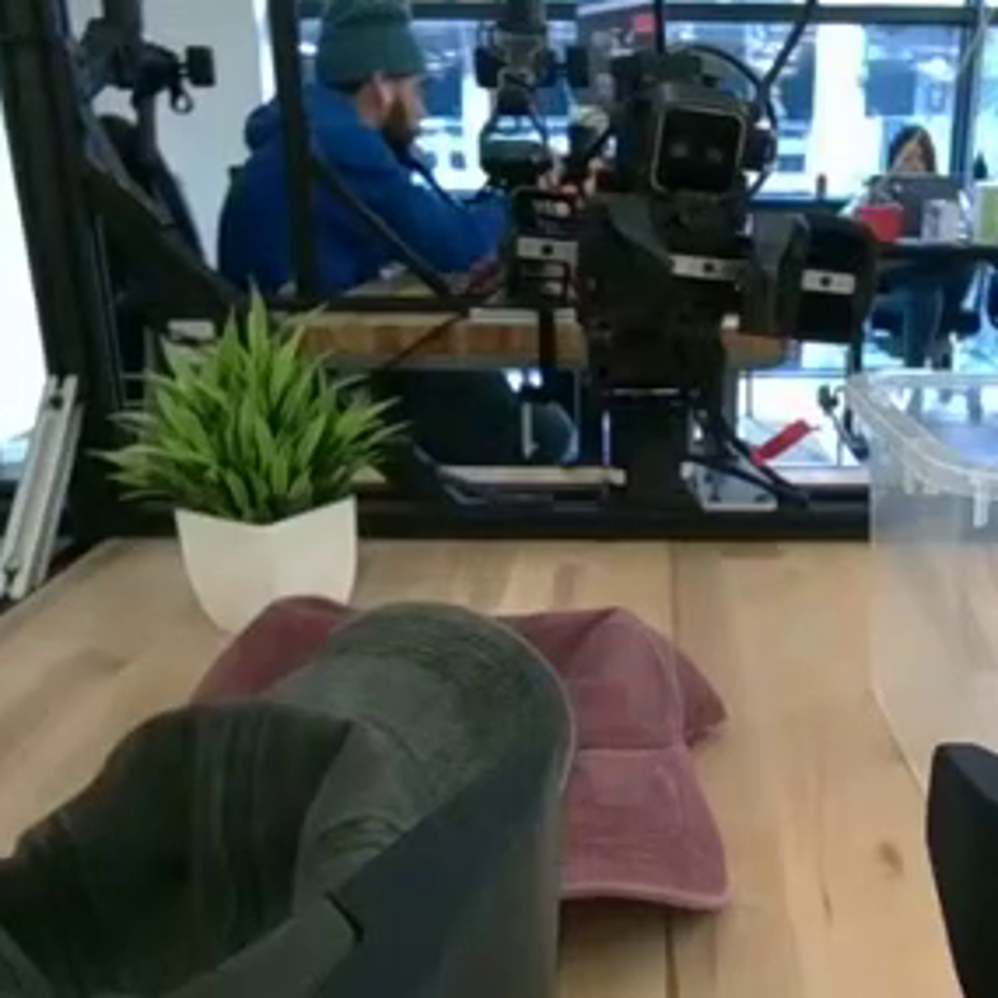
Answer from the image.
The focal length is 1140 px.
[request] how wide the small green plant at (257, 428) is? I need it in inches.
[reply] ~4.0 inches
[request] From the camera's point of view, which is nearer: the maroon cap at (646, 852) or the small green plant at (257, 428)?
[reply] The maroon cap
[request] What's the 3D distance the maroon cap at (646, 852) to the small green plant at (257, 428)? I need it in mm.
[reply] ~316 millimetres
